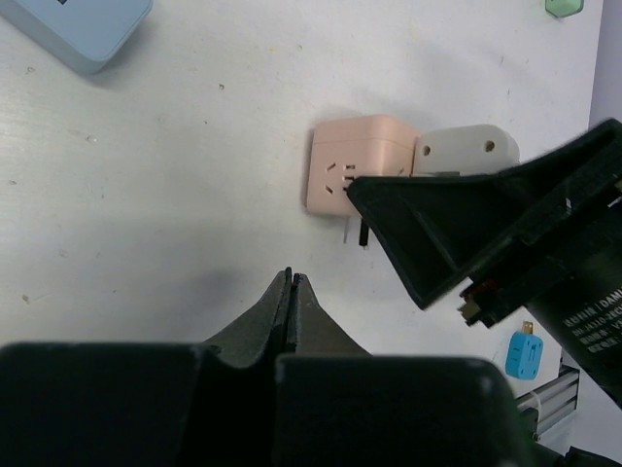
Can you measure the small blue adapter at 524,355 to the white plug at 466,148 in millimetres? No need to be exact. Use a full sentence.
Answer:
In the real scene, the small blue adapter at 524,355 and the white plug at 466,148 are separated by 380 millimetres, point to point.
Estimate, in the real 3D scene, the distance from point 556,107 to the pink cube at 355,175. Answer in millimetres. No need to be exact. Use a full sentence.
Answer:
The straight-line distance between point 556,107 and the pink cube at 355,175 is 434 millimetres.
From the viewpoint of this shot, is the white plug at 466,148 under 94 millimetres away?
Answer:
no
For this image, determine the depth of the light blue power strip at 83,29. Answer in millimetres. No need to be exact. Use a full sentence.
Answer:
The light blue power strip at 83,29 is at a depth of 148 millimetres.
